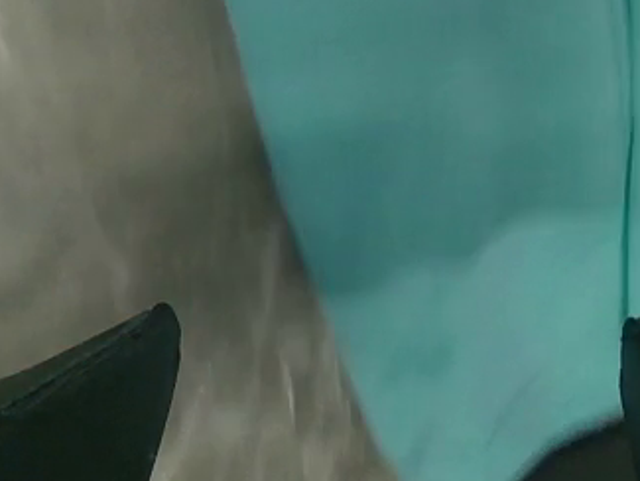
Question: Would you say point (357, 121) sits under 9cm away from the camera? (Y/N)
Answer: N

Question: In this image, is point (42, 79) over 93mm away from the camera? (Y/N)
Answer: Y

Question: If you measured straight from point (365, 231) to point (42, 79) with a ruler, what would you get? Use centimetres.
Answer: 8.6cm

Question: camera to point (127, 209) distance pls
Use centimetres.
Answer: 19.1cm

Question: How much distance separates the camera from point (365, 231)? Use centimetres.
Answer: 21.0cm

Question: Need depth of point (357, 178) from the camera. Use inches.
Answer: 8.0in

